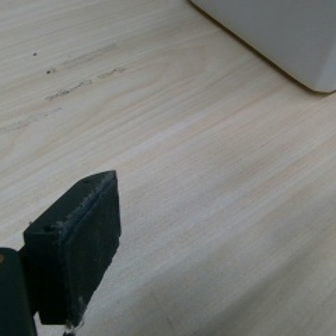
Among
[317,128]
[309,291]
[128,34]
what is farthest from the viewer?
[128,34]

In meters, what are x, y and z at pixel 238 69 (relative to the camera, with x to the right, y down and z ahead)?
(0.047, -0.065, 0.197)

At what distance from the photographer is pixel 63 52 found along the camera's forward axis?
0.714ft

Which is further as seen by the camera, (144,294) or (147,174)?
(147,174)

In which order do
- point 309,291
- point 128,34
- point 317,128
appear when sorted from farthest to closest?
point 128,34 > point 317,128 > point 309,291

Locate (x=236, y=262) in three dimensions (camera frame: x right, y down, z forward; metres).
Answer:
(0.029, 0.041, 0.128)

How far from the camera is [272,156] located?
15.6cm

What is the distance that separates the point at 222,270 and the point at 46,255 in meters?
0.079

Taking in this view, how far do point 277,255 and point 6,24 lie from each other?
9.79 inches

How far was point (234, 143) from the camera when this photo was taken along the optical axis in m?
0.163

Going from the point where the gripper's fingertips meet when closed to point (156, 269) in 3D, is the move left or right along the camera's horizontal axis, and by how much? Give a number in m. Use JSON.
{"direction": "left", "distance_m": 0.028}

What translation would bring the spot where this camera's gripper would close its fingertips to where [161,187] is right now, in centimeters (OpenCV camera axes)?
(-2.6, 0.2, 4.0)

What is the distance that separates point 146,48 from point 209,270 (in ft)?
0.519

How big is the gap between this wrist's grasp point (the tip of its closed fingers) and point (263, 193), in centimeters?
4.1

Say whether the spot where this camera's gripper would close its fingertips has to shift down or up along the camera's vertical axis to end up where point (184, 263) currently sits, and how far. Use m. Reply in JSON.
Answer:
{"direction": "down", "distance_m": 0.033}

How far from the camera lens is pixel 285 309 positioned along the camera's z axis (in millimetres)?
115

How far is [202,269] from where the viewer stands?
0.417ft

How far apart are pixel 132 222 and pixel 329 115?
0.418ft

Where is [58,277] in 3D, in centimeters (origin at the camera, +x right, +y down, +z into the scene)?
(-2.3, 2.4, 6.9)

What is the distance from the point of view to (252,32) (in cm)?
19.2

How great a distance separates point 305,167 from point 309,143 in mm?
17

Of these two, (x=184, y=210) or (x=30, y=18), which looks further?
(x=30, y=18)

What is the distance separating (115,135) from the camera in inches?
6.79

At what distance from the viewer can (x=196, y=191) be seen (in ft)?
0.487

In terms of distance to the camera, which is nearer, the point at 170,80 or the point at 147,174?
the point at 147,174

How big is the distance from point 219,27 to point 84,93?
4.38 inches

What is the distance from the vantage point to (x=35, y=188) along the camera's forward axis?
157mm
